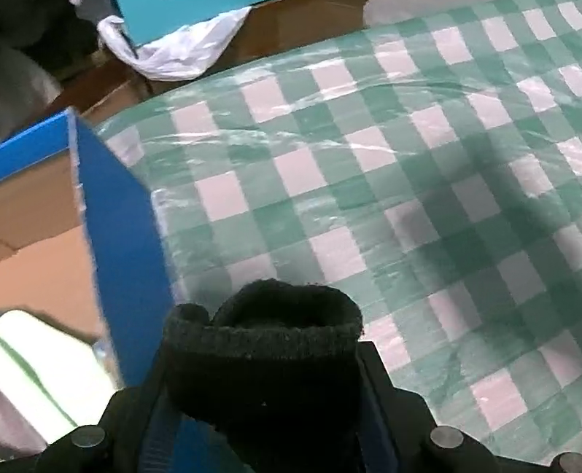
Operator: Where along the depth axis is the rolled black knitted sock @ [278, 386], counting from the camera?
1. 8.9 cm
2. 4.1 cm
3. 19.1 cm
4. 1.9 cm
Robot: 1. 8.9 cm
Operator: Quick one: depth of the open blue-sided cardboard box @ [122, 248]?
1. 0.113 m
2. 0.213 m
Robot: 2. 0.213 m
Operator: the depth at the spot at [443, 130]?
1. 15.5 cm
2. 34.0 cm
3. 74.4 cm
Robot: 2. 34.0 cm
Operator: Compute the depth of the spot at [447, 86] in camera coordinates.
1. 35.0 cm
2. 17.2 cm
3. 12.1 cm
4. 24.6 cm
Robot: 1. 35.0 cm
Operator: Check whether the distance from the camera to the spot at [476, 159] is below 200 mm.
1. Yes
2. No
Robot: 2. No
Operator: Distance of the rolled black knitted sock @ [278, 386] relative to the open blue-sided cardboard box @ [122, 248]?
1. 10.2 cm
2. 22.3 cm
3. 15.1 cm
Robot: 3. 15.1 cm
